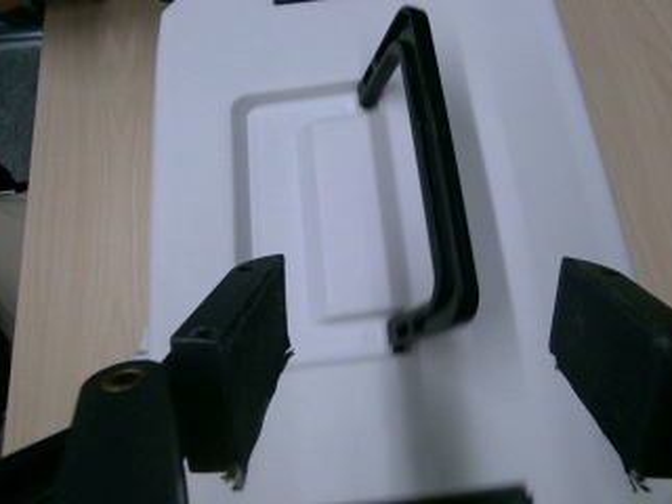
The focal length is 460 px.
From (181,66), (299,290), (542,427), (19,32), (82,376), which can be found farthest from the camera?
(19,32)

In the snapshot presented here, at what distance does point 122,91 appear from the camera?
0.376 metres

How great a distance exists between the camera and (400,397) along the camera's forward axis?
147 mm

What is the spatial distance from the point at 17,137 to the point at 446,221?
4.398ft

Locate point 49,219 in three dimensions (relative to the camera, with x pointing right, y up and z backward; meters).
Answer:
(-0.208, 0.024, -0.350)

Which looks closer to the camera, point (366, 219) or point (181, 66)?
point (366, 219)

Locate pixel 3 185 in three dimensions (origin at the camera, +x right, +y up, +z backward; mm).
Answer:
(-413, 83, -604)

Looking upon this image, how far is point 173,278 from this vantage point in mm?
169

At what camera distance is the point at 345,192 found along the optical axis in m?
0.174

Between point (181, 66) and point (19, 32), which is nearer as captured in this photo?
point (181, 66)

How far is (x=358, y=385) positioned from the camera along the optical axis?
0.150 m

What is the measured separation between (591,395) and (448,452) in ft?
0.227

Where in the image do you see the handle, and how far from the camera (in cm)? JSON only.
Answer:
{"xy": [439, 211], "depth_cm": 12.3}

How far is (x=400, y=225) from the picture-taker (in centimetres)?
16.7

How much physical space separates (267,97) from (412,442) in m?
0.144

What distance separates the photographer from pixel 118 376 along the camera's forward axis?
0.069 metres

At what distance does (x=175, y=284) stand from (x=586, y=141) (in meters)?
0.162

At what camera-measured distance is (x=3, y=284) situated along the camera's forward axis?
16.69 inches

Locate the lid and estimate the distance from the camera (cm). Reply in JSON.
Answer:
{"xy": [246, 64], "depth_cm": 19.8}
